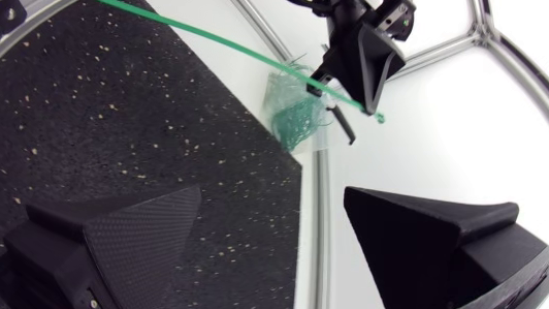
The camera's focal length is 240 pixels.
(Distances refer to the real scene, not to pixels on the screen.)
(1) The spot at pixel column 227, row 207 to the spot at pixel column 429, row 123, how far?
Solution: 59.4 cm
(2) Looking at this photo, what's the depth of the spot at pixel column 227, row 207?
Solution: 35.2 cm
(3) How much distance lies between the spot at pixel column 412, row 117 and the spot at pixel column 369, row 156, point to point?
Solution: 18.5 cm
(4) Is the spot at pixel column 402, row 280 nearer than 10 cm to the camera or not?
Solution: yes
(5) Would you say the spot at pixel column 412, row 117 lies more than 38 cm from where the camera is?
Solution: yes
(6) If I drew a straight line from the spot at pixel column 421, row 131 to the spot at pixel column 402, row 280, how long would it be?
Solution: 66.0 cm
